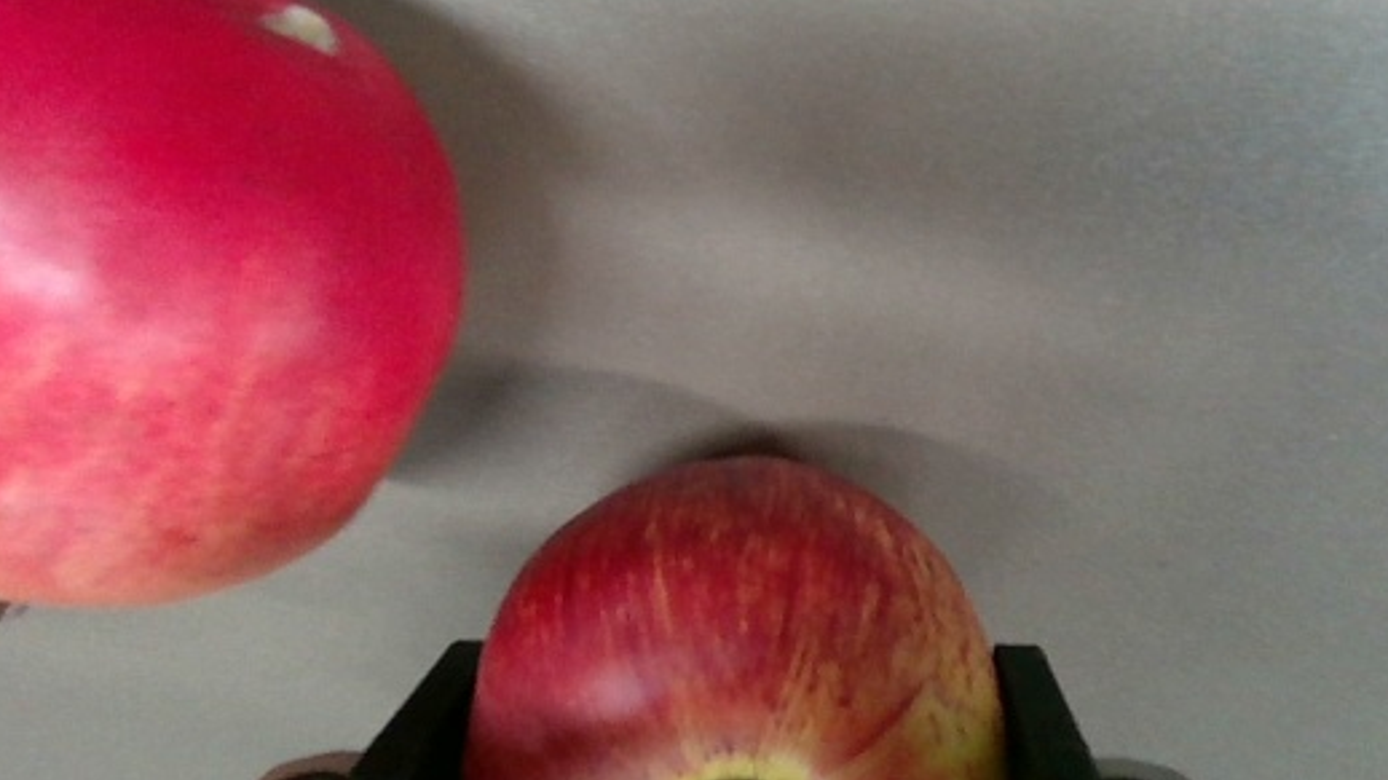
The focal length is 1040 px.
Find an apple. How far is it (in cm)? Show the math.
Pixel: (738, 717)
Opposite edges: (472, 706), (998, 706)
Size in the image = 998 − 472 = 526 px
Real size ≈ 6.5 cm
Distance = focal length × real size ÷ size in the image = 1040 × 6.5 ÷ 526 = 12.9 cm
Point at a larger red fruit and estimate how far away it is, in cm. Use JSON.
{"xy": [202, 226], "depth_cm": 10.0}
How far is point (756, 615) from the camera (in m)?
0.121
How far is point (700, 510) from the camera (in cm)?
13.3
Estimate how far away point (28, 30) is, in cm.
9.7
